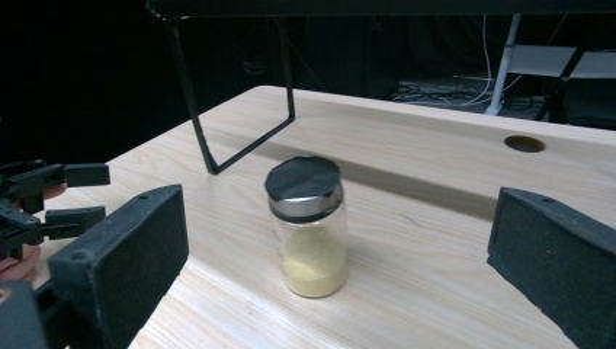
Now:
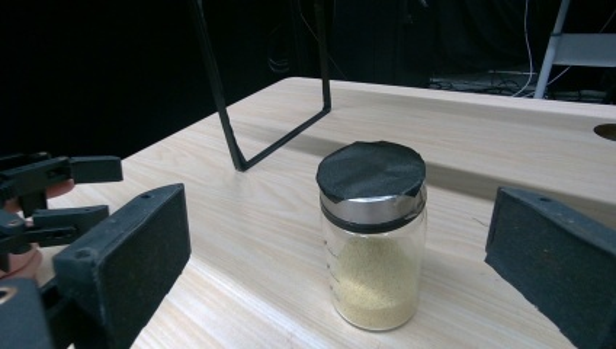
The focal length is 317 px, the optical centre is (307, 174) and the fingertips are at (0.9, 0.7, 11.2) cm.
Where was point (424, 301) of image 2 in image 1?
[352, 275]
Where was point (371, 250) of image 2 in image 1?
[310, 237]
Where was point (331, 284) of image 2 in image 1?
[281, 263]
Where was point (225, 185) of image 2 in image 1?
[200, 187]
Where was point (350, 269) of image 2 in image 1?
[295, 252]
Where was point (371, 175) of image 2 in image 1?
[302, 182]
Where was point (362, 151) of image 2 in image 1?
[298, 165]
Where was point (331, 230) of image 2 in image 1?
[278, 222]
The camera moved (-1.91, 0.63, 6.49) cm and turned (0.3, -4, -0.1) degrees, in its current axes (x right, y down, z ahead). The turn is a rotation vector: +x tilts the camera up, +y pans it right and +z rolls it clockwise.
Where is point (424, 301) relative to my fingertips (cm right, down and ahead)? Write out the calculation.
In image 1: (352, 275)
Lens distortion: small
With the camera's turn undone = (352, 275) rotated by (-0.3, 4, 0.1) degrees = (375, 278)
Parallax in x = 375 - 424 = -49 px
Pixels from centre = 375 - 307 = 68 px
Depth = (focal length * move right - pixels from centre * move ahead) / parallax = (317 * (-1.91) - 68 * 6.49) / (-49) = (-605.47 - 441.32) / (-49) = -1046.79 / (-49) = 21.4 cm
Right of the camera ~ 8.0 cm
Down from the camera ~ 8.7 cm
From the fingertips = (right, down, depth) - fingertips = (8.0, 8.7, 21.4) - (0.9, 0.7, 11.2) = (7.1, 8.0, 10.2) cm
If I closed now, would that point be between the fingertips? no
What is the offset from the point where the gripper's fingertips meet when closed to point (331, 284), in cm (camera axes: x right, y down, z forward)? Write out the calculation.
In image 1: (281, 263)
Lens distortion: small
With the camera's turn undone = (281, 263) rotated by (-0.3, 4, 0.1) degrees = (303, 264)
Parallax in x = 303 - 331 = -28 px
Pixels from centre = 303 - 307 = -4 px
Depth = (focal length * move right - pixels from centre * move ahead) / parallax = (317 * (-1.91) - (-4) * 6.49) / (-28) = (-605.47 - (-25.96)) / (-28) = -579.51 / (-28) = 20.7 cm
Right of the camera = (x - centre x) * depth / focal length = (331 - 307) * 20.7 / 317 = 1.6 cm
Down from the camera = (y - centre y) * depth / focal length = (284 - 174) * 20.7 / 317 = 7.2 cm
From the fingertips = (right, down, depth) - fingertips = (1.6, 7.2, 20.7) - (0.9, 0.7, 11.2) = (0.7, 6.5, 9.5) cm
If I closed now, would that point be between the fingertips? no
